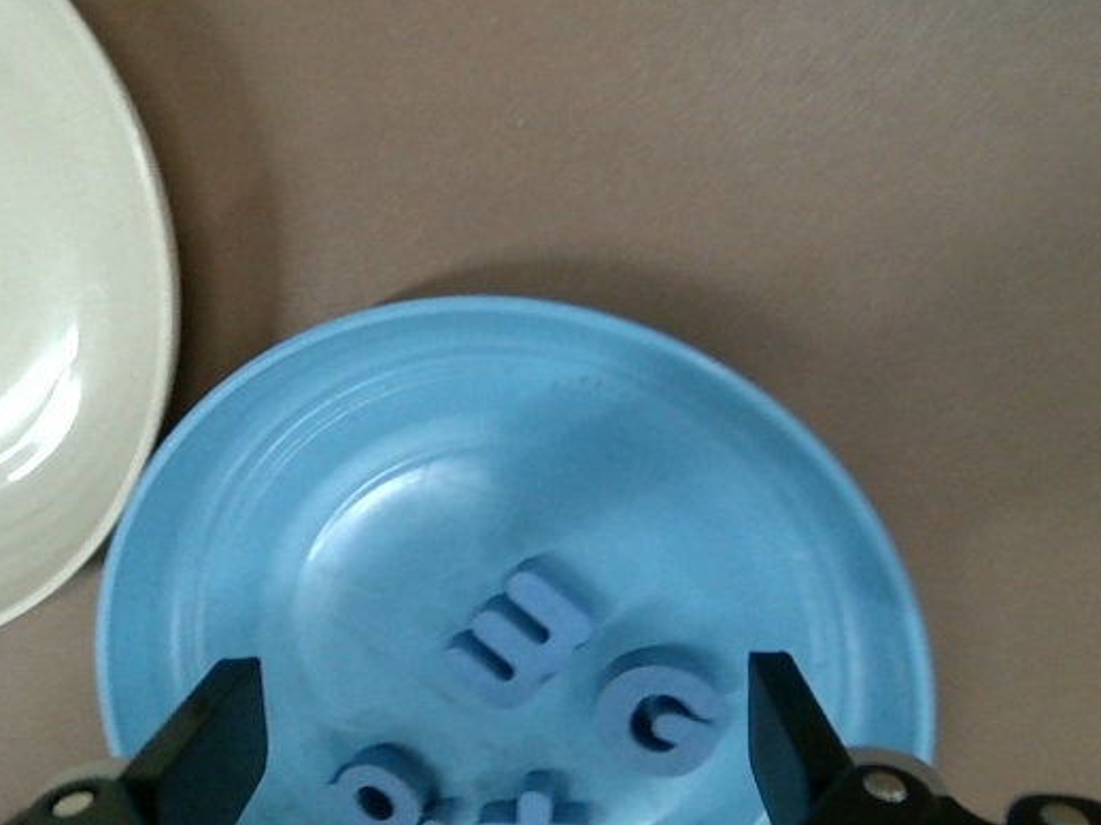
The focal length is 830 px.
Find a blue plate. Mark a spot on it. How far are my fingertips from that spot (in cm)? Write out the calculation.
Where the fingertips would meet: pixel (505, 668), depth ≈ 16.4 cm
Blue plate: pixel (424, 451), depth ≈ 20.5 cm
Forward = object depth - fingertip depth = 20.5 - 16.4 = 4.1 cm
Right of the fingertips ≈ -2.3 cm
Down from the fingertips ≈ -3.9 cm
Total distance = √(forward² + right² + down²) = √(4.1² + (-2.3)² + (-3.9)²) = 6.1 cm
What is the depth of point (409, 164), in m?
0.197
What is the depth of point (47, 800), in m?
0.103
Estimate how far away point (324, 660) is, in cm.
22.1
